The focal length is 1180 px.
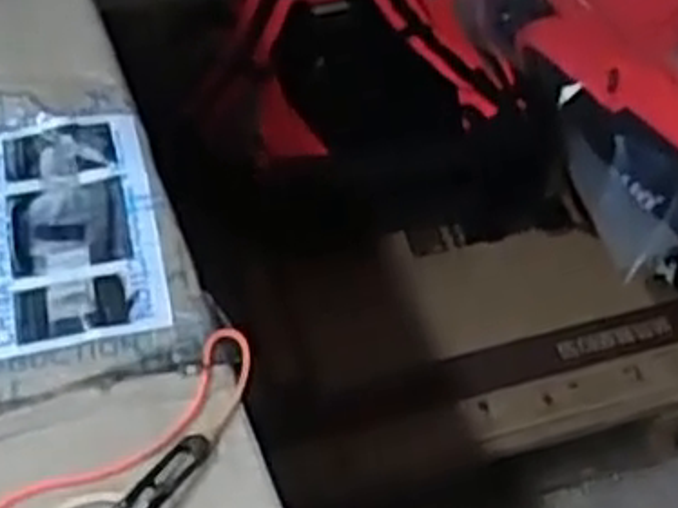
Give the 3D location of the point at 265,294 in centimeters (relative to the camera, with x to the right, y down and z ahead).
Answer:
(-9.4, 5.2, 152.5)

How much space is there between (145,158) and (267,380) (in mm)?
695

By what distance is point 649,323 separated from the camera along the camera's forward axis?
1.515m

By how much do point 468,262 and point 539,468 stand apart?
0.312 m

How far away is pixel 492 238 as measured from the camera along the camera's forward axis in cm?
160.7

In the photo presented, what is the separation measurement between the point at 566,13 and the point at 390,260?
0.436 metres

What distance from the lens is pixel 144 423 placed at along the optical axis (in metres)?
0.724

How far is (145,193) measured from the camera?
0.831 metres

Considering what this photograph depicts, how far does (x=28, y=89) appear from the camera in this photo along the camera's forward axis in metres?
0.899

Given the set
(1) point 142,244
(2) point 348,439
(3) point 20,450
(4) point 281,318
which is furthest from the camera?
(4) point 281,318

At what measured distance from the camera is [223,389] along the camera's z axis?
736 millimetres

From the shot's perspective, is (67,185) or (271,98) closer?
(67,185)

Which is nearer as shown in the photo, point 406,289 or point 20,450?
point 20,450

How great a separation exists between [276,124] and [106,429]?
2.812 ft

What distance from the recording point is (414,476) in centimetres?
137.6

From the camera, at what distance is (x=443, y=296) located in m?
1.589

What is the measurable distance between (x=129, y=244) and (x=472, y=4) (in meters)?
1.121

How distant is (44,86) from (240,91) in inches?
25.61

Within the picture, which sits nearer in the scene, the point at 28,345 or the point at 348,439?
the point at 28,345

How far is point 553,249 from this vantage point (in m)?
1.597

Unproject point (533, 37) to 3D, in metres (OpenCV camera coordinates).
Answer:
(0.270, -0.300, 1.604)

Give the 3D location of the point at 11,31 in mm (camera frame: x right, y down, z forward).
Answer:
(-256, -174, 932)

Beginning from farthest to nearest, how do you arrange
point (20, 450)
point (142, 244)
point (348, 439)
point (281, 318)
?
1. point (281, 318)
2. point (348, 439)
3. point (142, 244)
4. point (20, 450)
